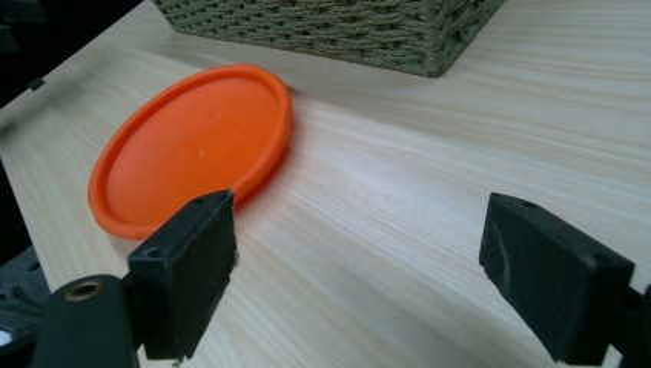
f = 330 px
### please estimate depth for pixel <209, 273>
Around 7.7 cm.

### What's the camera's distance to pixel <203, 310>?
Around 7.5 cm.

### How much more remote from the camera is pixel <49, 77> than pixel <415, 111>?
Around 34.3 cm.

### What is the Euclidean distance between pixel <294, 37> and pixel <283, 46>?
Around 2.5 cm.

